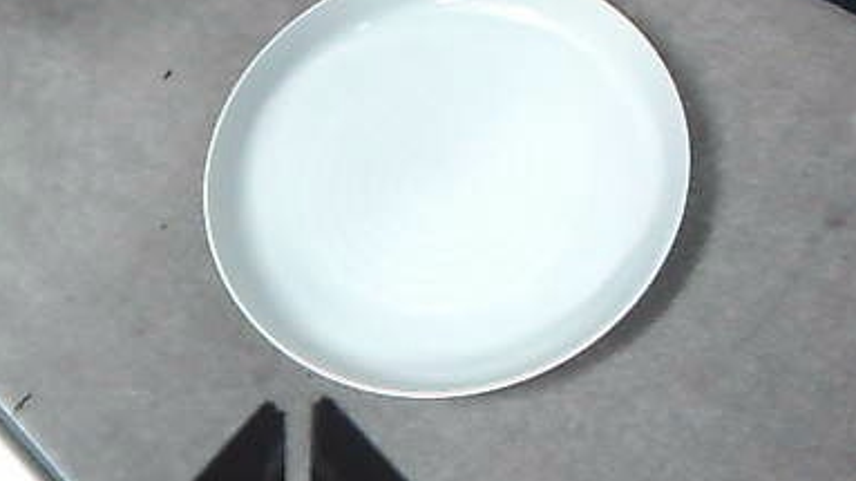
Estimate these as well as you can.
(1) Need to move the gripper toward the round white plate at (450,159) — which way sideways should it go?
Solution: right
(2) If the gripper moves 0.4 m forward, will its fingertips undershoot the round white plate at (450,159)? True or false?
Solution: False
